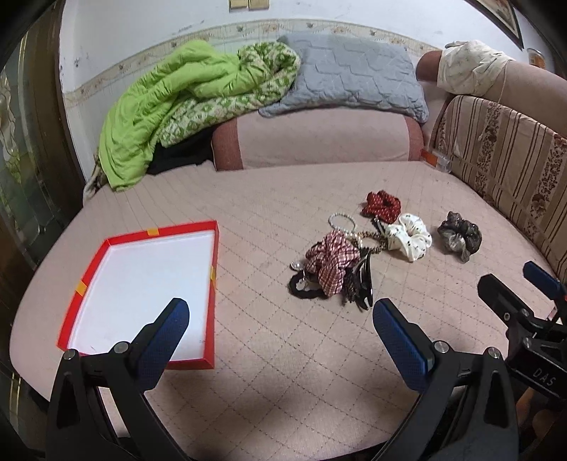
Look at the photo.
Say the depth of the red dotted scrunchie at (381,207).
A: 83.3 centimetres B: 40.2 centimetres
Answer: B
What's the distance from my viewpoint to the grey pillow at (351,78)?
A: 58.4 centimetres B: 37.6 centimetres
Answer: A
depth of the spot at (175,323)
A: 5.0 centimetres B: 2.8 centimetres C: 8.9 centimetres
Answer: C
please estimate depth for the spot at (411,88)
A: 59.4 centimetres B: 104.4 centimetres C: 183.4 centimetres D: 33.8 centimetres
Answer: A
How far off is the pink bolster at (319,142) from the grey pillow at (351,78)?
A: 28.2 centimetres B: 18.5 centimetres
Answer: A
Estimate how far from the lens the pink bolster at (319,142) is.
A: 138.0 centimetres B: 31.6 centimetres C: 66.1 centimetres
Answer: C
Find the distance between the red checked scrunchie at (331,261) and the camera.
A: 23.9 centimetres B: 36.5 centimetres
Answer: A
Check which of the red-rimmed tray at (213,270) and the green quilt at (170,106) is farther from the camera.
A: the red-rimmed tray B: the green quilt
Answer: B
